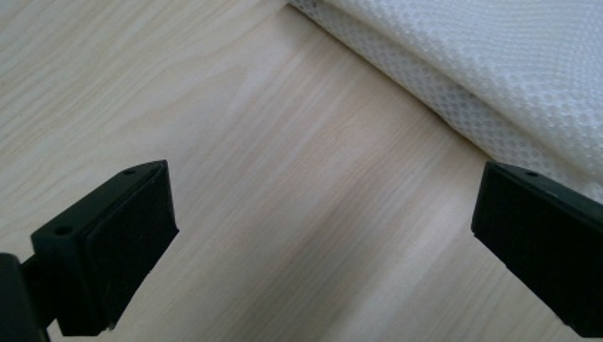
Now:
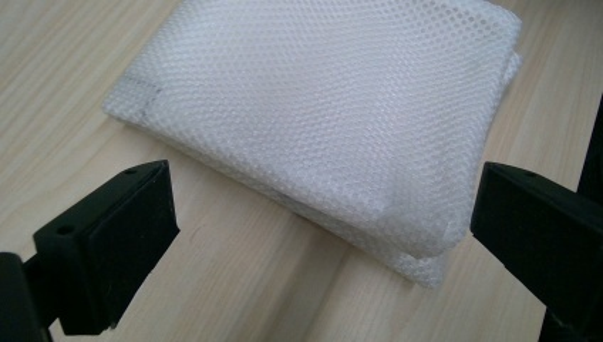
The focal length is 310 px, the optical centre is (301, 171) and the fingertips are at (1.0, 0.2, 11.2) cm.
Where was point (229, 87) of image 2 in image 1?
out of view
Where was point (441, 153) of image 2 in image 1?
out of view
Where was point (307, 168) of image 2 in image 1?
[495, 60]
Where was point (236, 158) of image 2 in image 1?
[415, 37]
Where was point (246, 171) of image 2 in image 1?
[423, 53]
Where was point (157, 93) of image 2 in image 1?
out of view
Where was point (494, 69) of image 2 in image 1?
out of view
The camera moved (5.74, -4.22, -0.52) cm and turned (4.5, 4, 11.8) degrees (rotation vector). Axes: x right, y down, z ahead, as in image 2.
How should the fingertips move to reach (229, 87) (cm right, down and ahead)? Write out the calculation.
Same point in image 1: out of view, so can't triangulate
Depth by eye ~ 14.7 cm
Right of the camera = (x - centre x) * depth / focal length = (229 - 301) * 14.7 / 310 = -3.4 cm
Down from the camera = (y - centre y) * depth / focal length = (87 - 171) * 14.7 / 310 = -4.0 cm
Offset = (right, down, depth) - fingertips = (-3.4, -4.0, 14.7) - (1.0, 0.2, 11.2) = (-4.4, -4.2, 3.5) cm
Would closing now pinch that exact spot? no
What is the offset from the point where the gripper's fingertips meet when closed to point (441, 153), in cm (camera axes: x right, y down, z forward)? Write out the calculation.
Same point in image 1: out of view, so can't triangulate
Depth by eye ~ 14.0 cm
Right of the camera = (x - centre x) * depth / focal length = (441 - 301) * 14.0 / 310 = 6.3 cm
Down from the camera = (y - centre y) * depth / focal length = (153 - 171) * 14.0 / 310 = -0.8 cm
Offset = (right, down, depth) - fingertips = (6.3, -0.8, 14.0) - (1.0, 0.2, 11.2) = (5.3, -1.0, 2.8) cm
Would closing now pinch that exact spot? no
